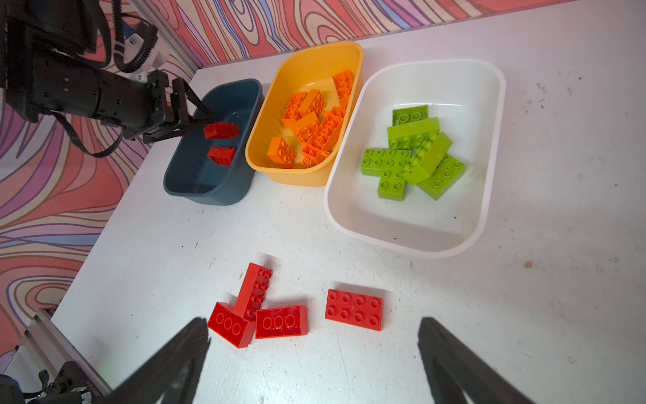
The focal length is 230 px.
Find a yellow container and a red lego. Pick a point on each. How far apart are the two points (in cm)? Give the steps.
Yellow container: pixel (306, 72), depth ≈ 44.8 cm
Red lego: pixel (353, 309), depth ≈ 25.8 cm
Offset in the image plane ≈ 35.8 cm
Depth offset = 44.8 - 25.8 = 19.0 cm
Distance = √(offset in the image plane² + depth offset²) = √(35.8² + 19.0²) = 40.5 cm
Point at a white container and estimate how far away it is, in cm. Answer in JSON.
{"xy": [425, 228], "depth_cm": 27.9}
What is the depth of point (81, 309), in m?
0.465
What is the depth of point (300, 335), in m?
0.264
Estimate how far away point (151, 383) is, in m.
0.062
